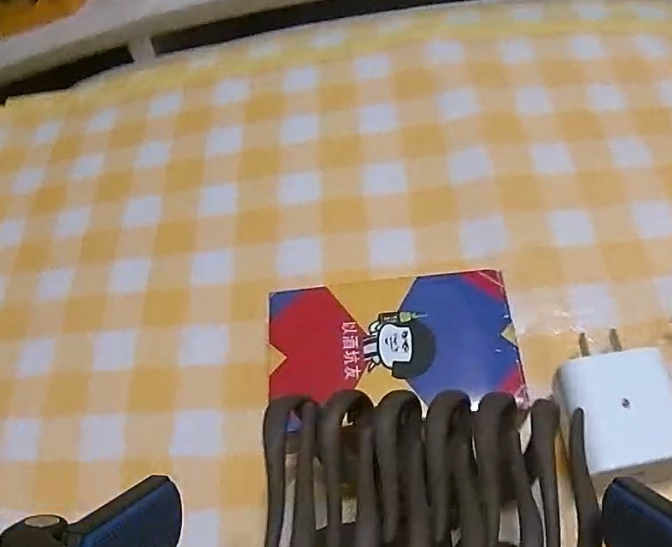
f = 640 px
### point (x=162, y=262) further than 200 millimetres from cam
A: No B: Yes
B

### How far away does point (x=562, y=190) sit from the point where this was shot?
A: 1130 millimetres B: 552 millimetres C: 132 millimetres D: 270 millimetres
D

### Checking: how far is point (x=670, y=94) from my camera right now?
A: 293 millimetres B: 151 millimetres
A

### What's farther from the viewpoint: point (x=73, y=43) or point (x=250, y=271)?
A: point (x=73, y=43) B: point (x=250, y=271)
A

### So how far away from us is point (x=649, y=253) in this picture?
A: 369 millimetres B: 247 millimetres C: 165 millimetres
B

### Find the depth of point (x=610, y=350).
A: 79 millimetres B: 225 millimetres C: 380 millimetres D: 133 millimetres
B

